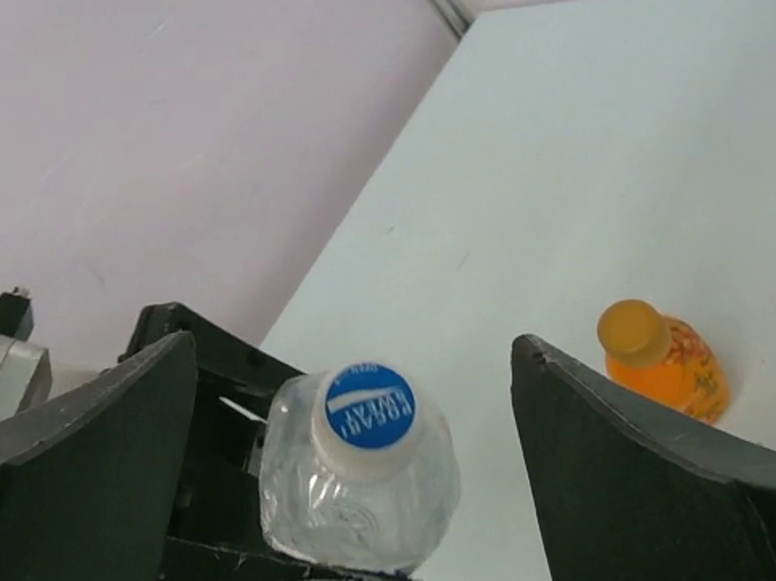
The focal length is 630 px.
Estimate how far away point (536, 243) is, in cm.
63.7
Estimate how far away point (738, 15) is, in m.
0.62
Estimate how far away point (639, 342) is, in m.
0.39
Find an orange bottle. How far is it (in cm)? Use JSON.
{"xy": [659, 358], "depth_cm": 39.2}
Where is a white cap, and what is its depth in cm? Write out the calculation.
Position in the image: (366, 425)
Edge pixels: (357, 478), (376, 362)
Span in the image = √((376 − 357)² + (478 − 362)²) = 118 px
Physical span ≈ 3.5 cm
Depth = focal length × physical span ÷ span in the image = 630 × 3.5 ÷ 118 = 18.7 cm
